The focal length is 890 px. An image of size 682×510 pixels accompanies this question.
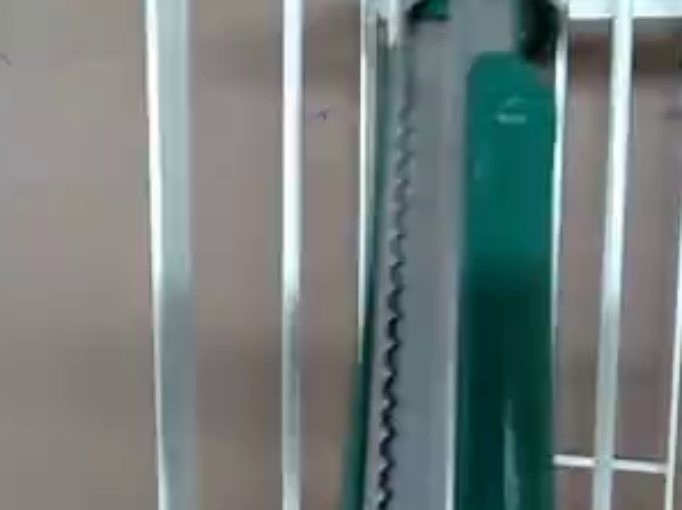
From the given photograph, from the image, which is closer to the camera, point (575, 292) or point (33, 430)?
point (575, 292)

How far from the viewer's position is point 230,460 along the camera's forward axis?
1.071 ft

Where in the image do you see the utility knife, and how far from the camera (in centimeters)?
(485, 364), 11.1 centimeters

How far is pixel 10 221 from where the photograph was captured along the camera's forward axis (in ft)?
1.152

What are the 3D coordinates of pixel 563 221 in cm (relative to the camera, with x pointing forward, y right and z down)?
(28.9, 7.3, -1.1)

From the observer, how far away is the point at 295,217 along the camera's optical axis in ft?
0.986

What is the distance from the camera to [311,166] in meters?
0.316

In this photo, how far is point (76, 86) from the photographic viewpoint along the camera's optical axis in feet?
1.122

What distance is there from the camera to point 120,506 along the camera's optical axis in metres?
0.340

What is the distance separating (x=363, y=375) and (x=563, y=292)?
175 mm

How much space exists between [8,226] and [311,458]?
5.64 inches

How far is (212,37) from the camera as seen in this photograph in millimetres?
326

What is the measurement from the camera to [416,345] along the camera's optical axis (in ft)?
0.410

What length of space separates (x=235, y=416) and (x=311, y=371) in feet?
0.112

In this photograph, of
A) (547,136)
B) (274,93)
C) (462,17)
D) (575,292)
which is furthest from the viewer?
(274,93)

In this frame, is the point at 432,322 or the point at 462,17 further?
the point at 462,17

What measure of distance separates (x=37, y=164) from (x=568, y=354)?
0.205 m

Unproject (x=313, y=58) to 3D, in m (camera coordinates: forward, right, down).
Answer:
(0.314, -0.008, -0.065)
